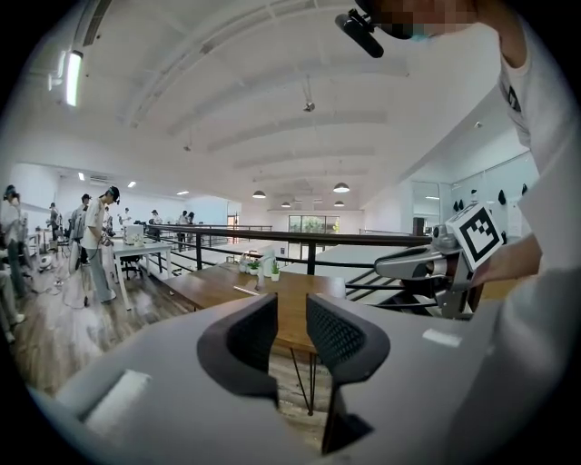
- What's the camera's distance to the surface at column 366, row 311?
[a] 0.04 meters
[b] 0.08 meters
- [b] 0.08 meters
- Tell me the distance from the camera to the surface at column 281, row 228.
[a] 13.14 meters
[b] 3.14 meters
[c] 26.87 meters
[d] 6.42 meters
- [d] 6.42 meters
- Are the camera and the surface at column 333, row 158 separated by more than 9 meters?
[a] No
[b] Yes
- [a] No
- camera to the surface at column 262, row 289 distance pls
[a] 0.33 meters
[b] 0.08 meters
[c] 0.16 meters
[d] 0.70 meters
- [d] 0.70 meters
